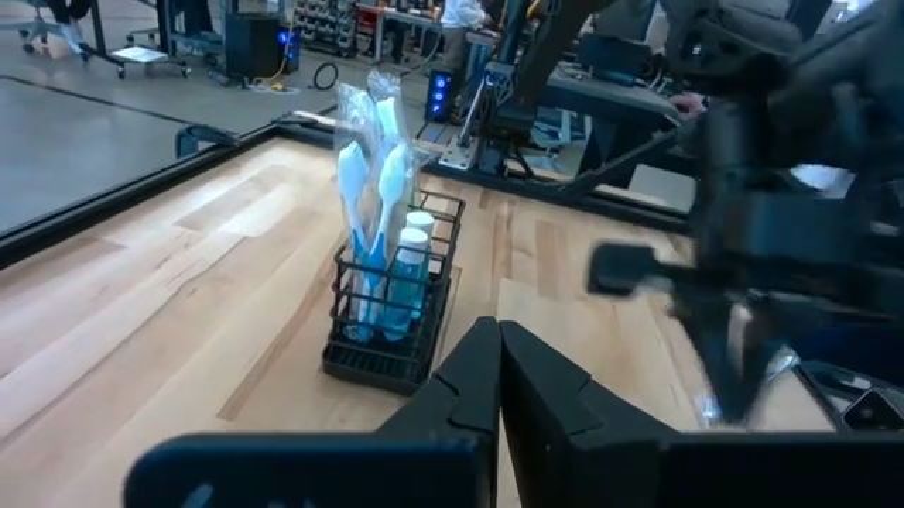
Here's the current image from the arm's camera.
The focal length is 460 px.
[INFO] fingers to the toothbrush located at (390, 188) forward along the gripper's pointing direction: 14.5 cm
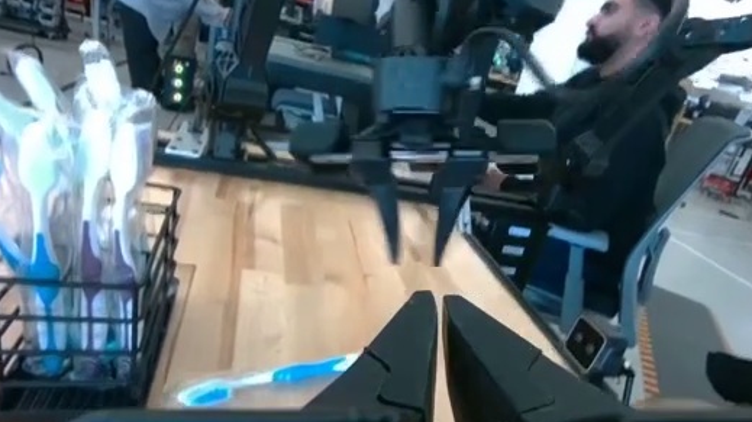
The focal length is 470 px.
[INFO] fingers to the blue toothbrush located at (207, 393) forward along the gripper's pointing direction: 16.4 cm
